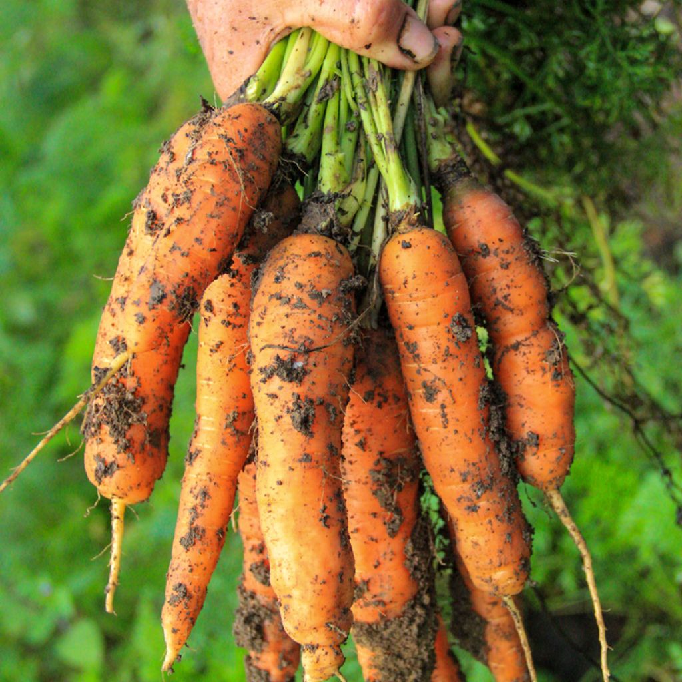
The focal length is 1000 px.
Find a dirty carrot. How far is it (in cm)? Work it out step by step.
Location: (443, 366)
Endpoints: (357, 59), (504, 595)
Size in pixels = sqrt((504 - 357)^2 + (595 - 59)^2) = 556 px
Real size: about 20.7 cm
Distance from the camera = focal length * real size / size in pixels = 1000 * 20.7 / 556 = 37.2 cm
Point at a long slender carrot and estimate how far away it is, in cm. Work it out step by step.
Location: (168, 292)
Endpoints: (107, 606), (233, 108)
Size in pixels = sqrt((233 - 107)^2 + (606 - 108)^2) = 514 px
Real size: about 18.7 cm
Distance from the camera = focal length * real size / size in pixels = 1000 * 18.7 / 514 = 36.4 cm
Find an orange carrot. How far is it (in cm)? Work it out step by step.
Location: (518, 343)
Endpoints: (461, 164), (608, 675)
Size in pixels = sqrt((608 - 461)^2 + (675 - 164)^2) = 532 px
Real size: about 20.5 cm
Distance from the camera = focal length * real size / size in pixels = 1000 * 20.5 / 532 = 38.5 cm
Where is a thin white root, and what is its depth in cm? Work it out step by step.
Location: (115, 551)
Endpoints: (110, 612), (119, 500)
Size in pixels = sqrt((119 - 110)^2 + (612 - 500)^2) = 112 px
Real size: about 4.5 cm
Distance from the camera = focal length * real size / size in pixels = 1000 * 4.5 / 112 = 40.2 cm
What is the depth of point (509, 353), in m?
0.387
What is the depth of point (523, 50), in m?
0.482
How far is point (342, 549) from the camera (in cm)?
35.8
